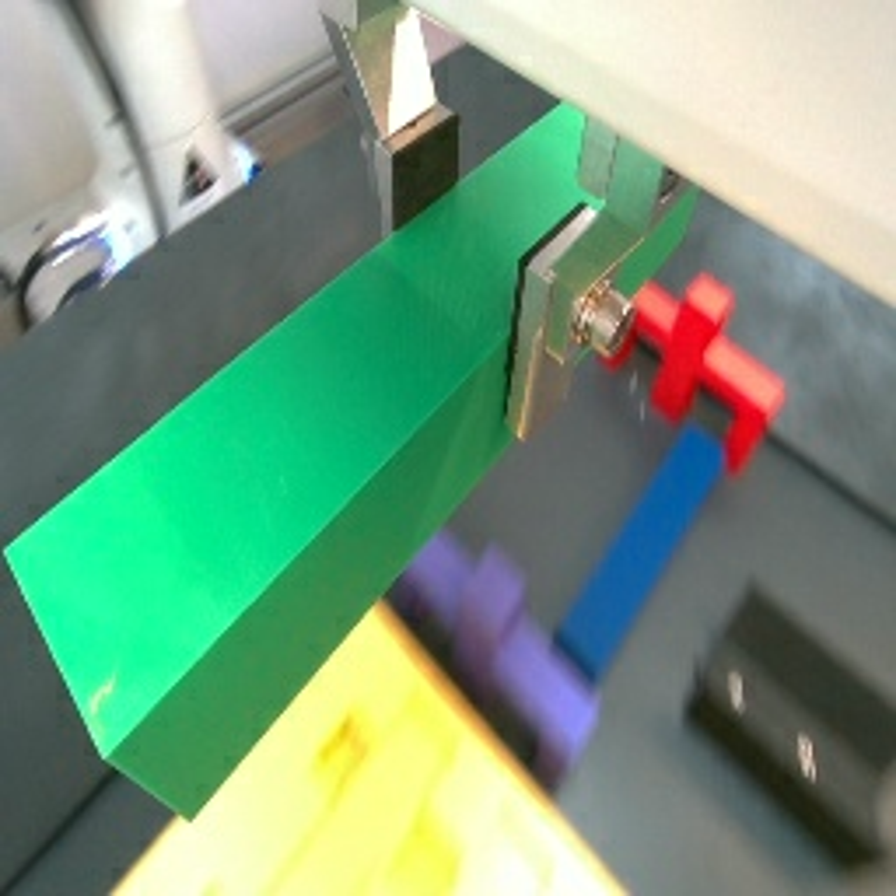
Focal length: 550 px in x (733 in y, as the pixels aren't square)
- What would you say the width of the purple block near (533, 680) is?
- 46 millimeters
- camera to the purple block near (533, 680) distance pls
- 338 millimeters
